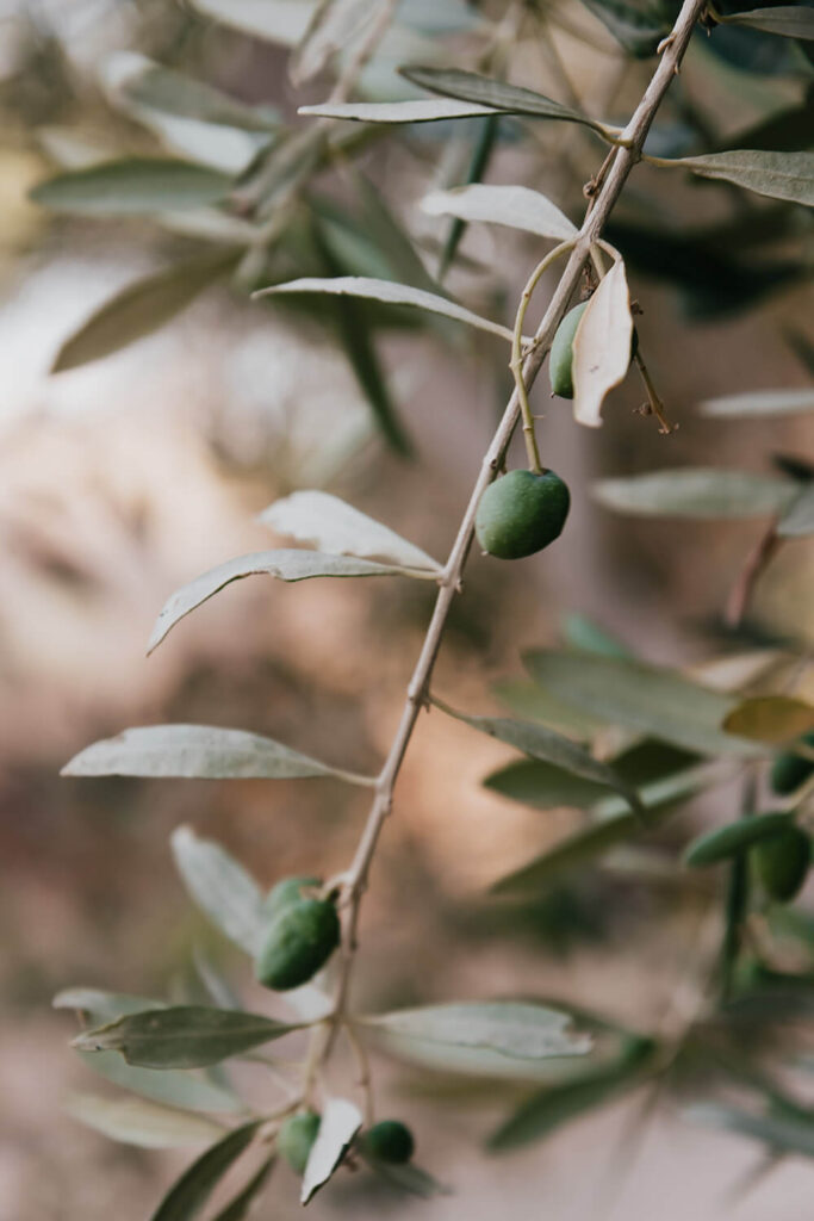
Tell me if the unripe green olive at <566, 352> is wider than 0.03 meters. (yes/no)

No

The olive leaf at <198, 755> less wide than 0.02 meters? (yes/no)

Yes

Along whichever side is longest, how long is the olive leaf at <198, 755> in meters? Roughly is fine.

About 0.06 meters

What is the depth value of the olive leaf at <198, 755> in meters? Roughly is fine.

About 0.30 meters

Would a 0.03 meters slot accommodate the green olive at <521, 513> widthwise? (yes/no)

Yes

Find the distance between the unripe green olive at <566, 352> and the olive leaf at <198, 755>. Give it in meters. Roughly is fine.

About 0.11 meters

